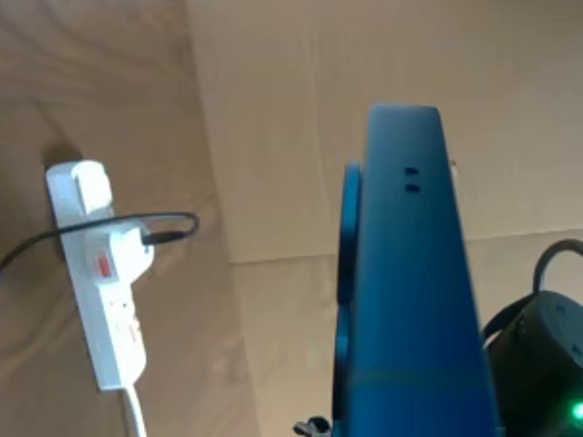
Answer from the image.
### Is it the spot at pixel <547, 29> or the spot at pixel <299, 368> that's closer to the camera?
The nearer one is the spot at pixel <547, 29>.

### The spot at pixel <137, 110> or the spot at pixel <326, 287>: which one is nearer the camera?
The spot at pixel <137, 110> is nearer.

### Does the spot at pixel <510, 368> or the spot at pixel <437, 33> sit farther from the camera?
My answer is the spot at pixel <437, 33>.

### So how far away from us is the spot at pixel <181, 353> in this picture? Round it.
I'd estimate 78 centimetres.

